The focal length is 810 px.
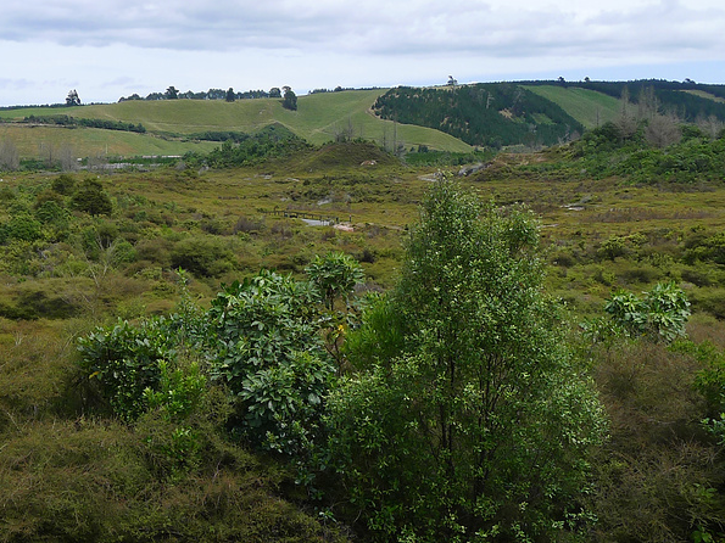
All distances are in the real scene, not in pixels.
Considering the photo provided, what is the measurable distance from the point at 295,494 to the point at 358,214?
55902 millimetres

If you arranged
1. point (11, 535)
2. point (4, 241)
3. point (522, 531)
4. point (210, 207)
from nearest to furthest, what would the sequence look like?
point (11, 535)
point (522, 531)
point (4, 241)
point (210, 207)

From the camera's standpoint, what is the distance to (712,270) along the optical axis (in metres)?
38.3

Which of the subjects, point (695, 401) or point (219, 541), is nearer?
point (219, 541)

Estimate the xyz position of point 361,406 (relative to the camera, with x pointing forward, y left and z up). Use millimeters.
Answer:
(12139, 59, -1969)

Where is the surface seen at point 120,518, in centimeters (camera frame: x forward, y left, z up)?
(1069, 326, -332)

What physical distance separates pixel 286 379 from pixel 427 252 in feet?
9.69

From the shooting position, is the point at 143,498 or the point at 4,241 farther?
the point at 4,241

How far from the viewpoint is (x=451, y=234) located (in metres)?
11.8

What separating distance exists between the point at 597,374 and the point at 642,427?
61.8 inches

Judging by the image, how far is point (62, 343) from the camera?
46.4 feet

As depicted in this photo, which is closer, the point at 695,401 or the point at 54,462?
the point at 54,462

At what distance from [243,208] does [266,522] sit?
2245 inches

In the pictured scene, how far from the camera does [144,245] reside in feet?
117

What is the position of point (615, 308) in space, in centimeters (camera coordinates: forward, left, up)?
(1956, -561, -82)

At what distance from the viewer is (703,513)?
1158 centimetres

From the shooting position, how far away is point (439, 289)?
465 inches

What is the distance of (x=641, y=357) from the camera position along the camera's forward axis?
15522 millimetres

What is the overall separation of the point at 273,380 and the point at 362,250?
100ft

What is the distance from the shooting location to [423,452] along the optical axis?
12.2m

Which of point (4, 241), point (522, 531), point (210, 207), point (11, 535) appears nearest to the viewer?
point (11, 535)

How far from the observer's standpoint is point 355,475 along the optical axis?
12.5 m

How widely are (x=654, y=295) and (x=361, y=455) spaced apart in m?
9.82
